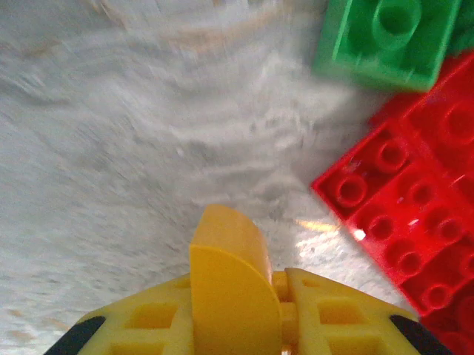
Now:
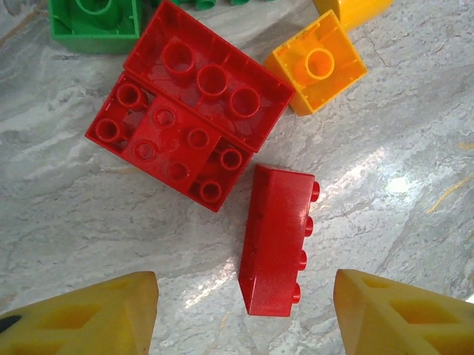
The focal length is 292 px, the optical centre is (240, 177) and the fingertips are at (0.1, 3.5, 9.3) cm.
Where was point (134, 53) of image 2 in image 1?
[416, 107]
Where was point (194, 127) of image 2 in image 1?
[449, 216]
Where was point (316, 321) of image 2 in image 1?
out of view
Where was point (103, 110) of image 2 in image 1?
[346, 161]
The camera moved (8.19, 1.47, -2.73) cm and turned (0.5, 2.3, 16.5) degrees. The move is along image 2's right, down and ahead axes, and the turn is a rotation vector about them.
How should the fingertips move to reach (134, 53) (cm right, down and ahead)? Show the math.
Match in image 1: (416, 107)
Lens distortion: small
With the camera's turn undone = (416, 107) rotated by (-0.5, -2.3, -16.5) degrees = (374, 67)
Parallax in x = 374 - 134 = 240 px
Pixels from centre = 374 - 240 = 134 px
Depth = (focal length * move right - pixels from centre * move ahead) / parallax = (292 * 8.19 - 134 * (-2.73)) / 240 = (2391.48 - (-365.82)) / 240 = 2757.3 / 240 = 11.5 cm
Right of the camera = (x - centre x) * depth / focal length = (134 - 240) * 11.5 / 292 = -4.2 cm
Down from the camera = (y - centre y) * depth / focal length = (53 - 177) * 11.5 / 292 = -4.9 cm
Offset = (right, down, depth) - fingertips = (-4.2, -4.9, 11.5) - (0.1, 3.5, 9.3) = (-4.3, -8.4, 2.2) cm
Between the fingers? no
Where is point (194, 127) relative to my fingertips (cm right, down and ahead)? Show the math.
Match in image 1: (449, 216)
Lens distortion: small
With the camera's turn undone = (449, 216) rotated by (-0.5, -2.3, -16.5) degrees = (435, 160)
Parallax in x = 435 - 194 = 241 px
Pixels from centre = 435 - 240 = 195 px
Depth = (focal length * move right - pixels from centre * move ahead) / parallax = (292 * 8.19 - 195 * (-2.73)) / 241 = (2391.48 - (-532.35)) / 241 = 2923.83 / 241 = 12.1 cm
Right of the camera = (x - centre x) * depth / focal length = (194 - 240) * 12.1 / 292 = -1.9 cm
Down from the camera = (y - centre y) * depth / focal length = (127 - 177) * 12.1 / 292 = -2.1 cm
Offset = (right, down, depth) - fingertips = (-1.9, -2.1, 12.1) - (0.1, 3.5, 9.3) = (-2.0, -5.6, 2.8) cm
Between the fingers? no
